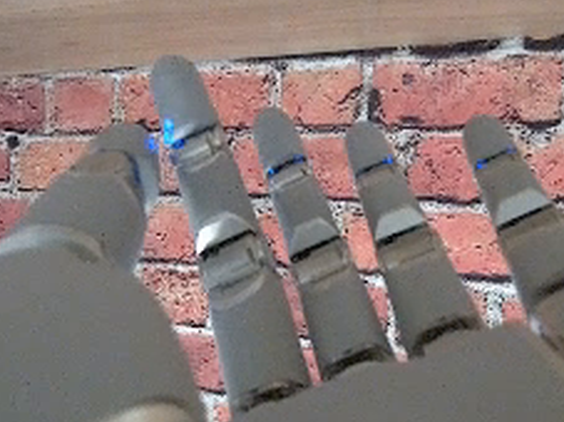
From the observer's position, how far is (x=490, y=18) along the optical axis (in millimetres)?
476

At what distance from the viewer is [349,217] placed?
575mm

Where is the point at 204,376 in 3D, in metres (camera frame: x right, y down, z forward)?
(-0.087, 0.174, 0.625)

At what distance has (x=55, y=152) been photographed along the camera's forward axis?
2.259ft

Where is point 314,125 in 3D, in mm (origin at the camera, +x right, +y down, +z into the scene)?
(35, -82, 586)

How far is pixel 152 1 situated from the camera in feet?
1.491

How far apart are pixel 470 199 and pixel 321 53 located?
0.204 m

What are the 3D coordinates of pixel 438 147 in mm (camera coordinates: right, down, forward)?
(156, -57, 549)

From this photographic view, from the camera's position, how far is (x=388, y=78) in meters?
0.563

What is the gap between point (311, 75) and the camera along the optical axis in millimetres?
586

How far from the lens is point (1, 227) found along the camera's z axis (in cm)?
71.6

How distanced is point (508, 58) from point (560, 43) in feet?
0.153

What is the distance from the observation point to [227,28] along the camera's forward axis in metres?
0.515

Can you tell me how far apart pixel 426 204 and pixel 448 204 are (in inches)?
0.85

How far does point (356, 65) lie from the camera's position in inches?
22.53
